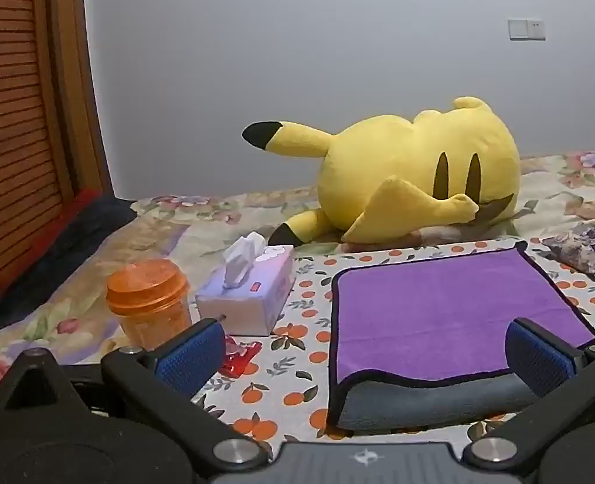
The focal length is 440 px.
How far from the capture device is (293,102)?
1.78 metres

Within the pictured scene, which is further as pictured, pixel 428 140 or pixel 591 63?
pixel 591 63

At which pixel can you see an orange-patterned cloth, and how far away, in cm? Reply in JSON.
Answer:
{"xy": [300, 337], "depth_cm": 51.1}

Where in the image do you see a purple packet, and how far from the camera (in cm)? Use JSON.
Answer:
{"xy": [593, 252], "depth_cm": 51.2}

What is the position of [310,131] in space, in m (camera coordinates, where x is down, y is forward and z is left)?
(-0.202, 0.790, -0.022)

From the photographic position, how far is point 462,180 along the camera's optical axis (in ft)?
2.38

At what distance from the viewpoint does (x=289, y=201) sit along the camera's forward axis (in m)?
1.09

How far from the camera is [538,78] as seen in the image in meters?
1.58

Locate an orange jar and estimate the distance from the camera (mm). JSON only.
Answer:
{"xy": [148, 302], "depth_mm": 372}

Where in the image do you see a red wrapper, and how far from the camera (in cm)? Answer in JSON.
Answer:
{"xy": [241, 355], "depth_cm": 48.3}

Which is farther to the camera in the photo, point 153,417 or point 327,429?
point 327,429

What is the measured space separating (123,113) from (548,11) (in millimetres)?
1982

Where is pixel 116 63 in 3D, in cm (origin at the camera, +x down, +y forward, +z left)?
(-80.8, 180.1, 87.5)

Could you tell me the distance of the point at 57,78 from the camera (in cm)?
86.0

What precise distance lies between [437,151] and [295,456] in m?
0.75

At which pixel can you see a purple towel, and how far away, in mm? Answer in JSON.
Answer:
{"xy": [446, 314], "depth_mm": 497}

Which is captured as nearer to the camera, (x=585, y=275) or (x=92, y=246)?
(x=585, y=275)

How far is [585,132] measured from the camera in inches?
64.13

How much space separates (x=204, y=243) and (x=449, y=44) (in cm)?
134.8

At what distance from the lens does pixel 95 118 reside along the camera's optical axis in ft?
6.09

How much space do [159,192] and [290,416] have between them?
179.7cm

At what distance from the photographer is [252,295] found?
509 mm

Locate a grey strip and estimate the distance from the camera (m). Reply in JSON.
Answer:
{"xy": [423, 402], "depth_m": 0.350}
